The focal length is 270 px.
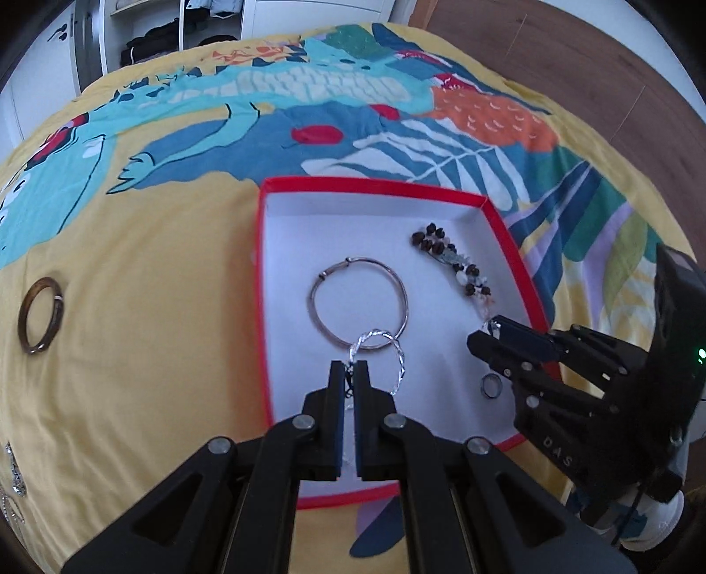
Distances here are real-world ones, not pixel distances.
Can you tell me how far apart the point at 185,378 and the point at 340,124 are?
32.8 centimetres

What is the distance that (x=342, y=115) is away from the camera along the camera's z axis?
309 millimetres

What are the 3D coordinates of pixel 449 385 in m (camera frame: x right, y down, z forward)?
(0.071, 0.062, 0.176)

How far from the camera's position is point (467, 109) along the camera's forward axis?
37.4 cm

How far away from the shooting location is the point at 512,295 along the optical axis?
0.205 metres

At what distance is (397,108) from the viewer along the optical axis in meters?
0.362

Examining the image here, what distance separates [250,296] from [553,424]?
0.615 feet

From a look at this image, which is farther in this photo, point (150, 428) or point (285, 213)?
point (285, 213)

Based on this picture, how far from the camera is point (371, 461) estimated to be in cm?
6.8

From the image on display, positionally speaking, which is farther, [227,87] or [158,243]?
[227,87]

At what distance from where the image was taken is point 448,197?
0.222 meters

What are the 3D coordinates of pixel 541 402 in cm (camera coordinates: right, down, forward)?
(9.4, 5.1, 10.1)

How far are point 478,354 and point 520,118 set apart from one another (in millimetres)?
449

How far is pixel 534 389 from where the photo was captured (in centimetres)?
11.2

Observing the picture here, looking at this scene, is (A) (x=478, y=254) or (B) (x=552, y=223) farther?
(B) (x=552, y=223)

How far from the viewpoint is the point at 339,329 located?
17.8cm

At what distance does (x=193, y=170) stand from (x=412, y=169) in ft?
0.755
